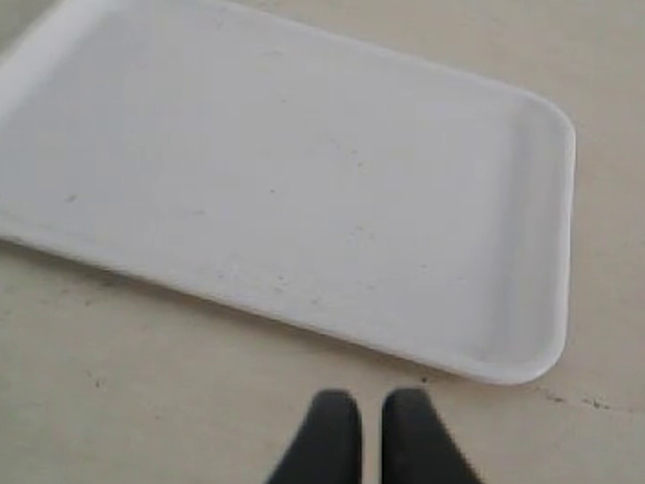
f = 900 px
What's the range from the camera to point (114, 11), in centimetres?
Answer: The depth is 46 centimetres.
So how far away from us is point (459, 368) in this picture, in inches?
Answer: The depth is 13 inches.
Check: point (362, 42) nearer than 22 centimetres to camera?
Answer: No.
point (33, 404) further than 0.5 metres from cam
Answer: No.
